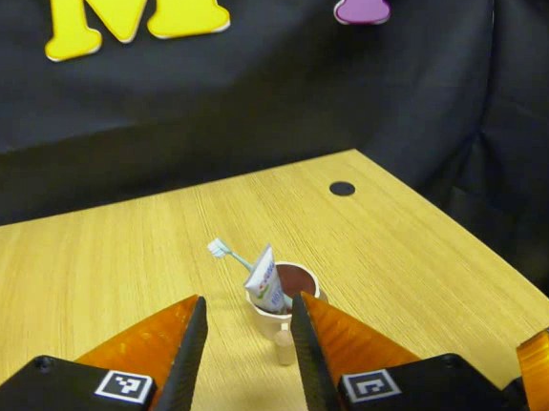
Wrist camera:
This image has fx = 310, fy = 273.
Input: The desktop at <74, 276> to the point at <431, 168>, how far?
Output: about 89.6 cm
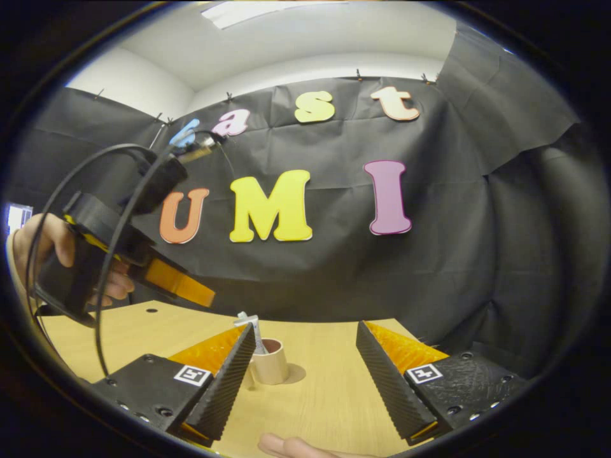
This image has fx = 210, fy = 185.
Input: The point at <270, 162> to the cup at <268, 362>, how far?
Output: about 82.9 cm
